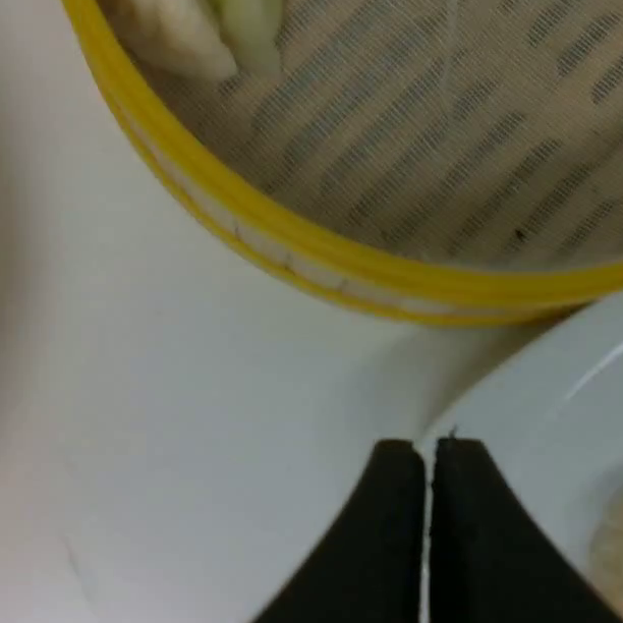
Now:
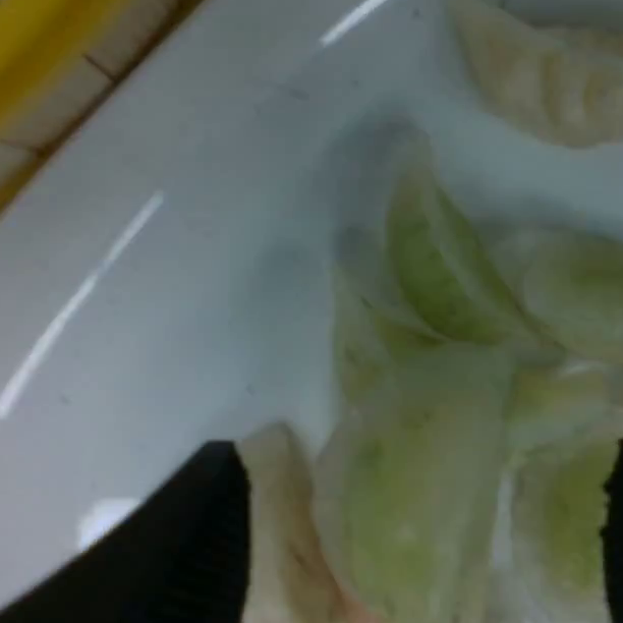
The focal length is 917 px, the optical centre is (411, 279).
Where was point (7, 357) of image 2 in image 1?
[562, 385]
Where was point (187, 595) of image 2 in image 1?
on the gripper
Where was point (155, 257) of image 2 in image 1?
out of view
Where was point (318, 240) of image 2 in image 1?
out of view
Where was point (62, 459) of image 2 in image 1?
[561, 452]
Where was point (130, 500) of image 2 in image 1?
[584, 490]
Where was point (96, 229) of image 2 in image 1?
[622, 335]
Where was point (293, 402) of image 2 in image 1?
out of view
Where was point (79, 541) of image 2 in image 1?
[551, 503]
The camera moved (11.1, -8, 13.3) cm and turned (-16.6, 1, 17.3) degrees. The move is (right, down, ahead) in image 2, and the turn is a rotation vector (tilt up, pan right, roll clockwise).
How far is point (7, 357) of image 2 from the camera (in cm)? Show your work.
In image 1: (562, 385)
Lens distortion: small
With the camera's turn undone = (562, 385) rotated by (16.6, -1, -17.3) degrees = (533, 73)
Shift in x = 533 − 7 = 526 px
Pixels from centre = 533 − 411 = 122 px
Depth = (focal length × move right − pixels from centre × move ahead) / shift = (917 × 11.1 − 122 × 13.3) / 526 = (10178.7 − 1622.6) / 526 = 8556.1 / 526 = 16.3 cm
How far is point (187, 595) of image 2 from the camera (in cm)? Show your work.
In image 1: it moves with the camera, so can't triangulate
Depth ≈ 8.9 cm
